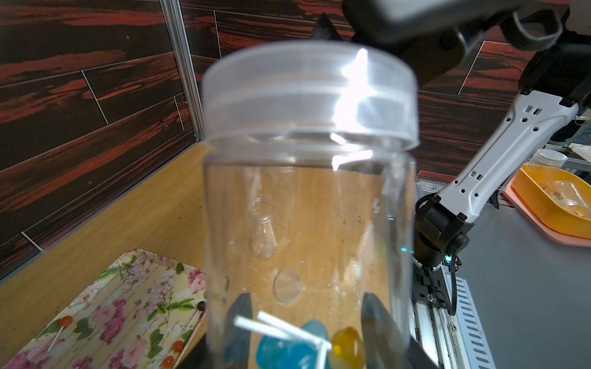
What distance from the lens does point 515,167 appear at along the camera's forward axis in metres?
0.312

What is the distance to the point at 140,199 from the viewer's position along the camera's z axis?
1.719ft

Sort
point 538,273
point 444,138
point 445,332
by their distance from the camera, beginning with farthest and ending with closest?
1. point 444,138
2. point 538,273
3. point 445,332

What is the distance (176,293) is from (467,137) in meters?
0.802

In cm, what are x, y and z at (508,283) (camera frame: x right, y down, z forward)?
(43.6, 19.2, 43.8)

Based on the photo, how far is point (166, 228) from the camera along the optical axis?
467 millimetres

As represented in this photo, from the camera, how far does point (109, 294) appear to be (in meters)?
0.355

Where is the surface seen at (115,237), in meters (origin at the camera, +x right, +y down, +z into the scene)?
(-0.399, 0.101, 0.440)

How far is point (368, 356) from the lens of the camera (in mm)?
62

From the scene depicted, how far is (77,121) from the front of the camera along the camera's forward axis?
1.407 feet

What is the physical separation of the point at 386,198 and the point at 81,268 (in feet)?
1.844

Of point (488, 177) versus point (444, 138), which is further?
point (444, 138)

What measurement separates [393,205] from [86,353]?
46.4 centimetres

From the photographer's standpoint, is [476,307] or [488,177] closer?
[488,177]

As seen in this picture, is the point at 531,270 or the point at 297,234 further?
the point at 531,270

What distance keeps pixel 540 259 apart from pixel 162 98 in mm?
1068

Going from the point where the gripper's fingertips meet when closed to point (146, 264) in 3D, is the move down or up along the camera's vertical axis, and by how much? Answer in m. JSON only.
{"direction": "down", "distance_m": 0.091}

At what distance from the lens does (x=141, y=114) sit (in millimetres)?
559

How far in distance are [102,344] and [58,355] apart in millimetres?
51

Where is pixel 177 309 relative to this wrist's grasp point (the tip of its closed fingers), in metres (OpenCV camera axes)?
(-0.212, 0.143, 0.253)

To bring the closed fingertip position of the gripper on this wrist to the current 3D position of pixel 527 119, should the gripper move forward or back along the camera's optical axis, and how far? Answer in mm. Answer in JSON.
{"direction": "forward", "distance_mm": 198}

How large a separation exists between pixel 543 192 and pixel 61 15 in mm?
1150

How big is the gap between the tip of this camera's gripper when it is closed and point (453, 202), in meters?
0.373

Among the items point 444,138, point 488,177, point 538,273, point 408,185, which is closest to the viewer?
point 408,185

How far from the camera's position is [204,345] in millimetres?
69

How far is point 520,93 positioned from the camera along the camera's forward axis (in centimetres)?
30.5

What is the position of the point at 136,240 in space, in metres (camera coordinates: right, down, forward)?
(-0.353, 0.107, 0.438)
